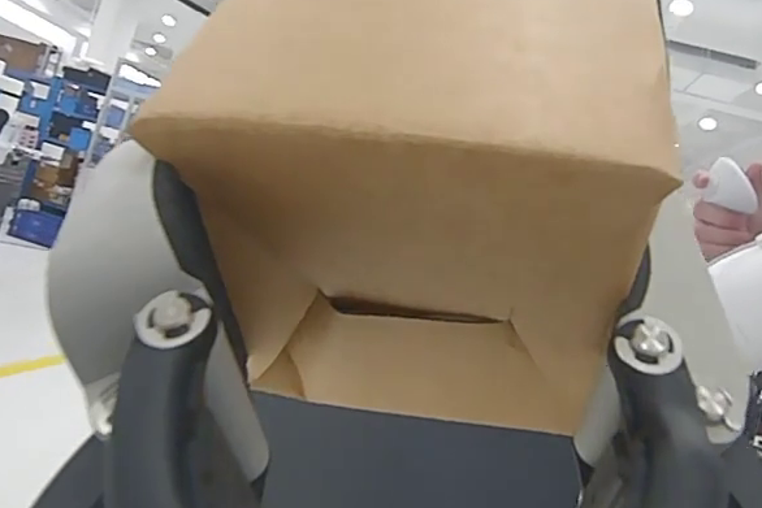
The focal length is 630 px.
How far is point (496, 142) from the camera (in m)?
0.085
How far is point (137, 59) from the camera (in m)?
6.454
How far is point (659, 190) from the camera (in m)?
0.085
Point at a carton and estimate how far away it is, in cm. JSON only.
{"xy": [419, 133], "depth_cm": 8.5}
